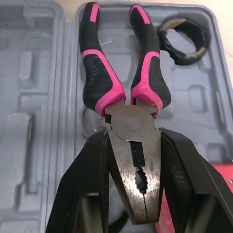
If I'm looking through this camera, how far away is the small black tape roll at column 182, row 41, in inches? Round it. ~7 inches
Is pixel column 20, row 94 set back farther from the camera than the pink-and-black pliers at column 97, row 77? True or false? true
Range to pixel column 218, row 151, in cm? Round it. ~14 centimetres
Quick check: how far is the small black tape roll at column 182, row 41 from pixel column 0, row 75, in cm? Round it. ~15 centimetres
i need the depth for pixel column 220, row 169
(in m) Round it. ~0.13 metres
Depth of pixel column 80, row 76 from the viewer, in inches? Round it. ~6 inches
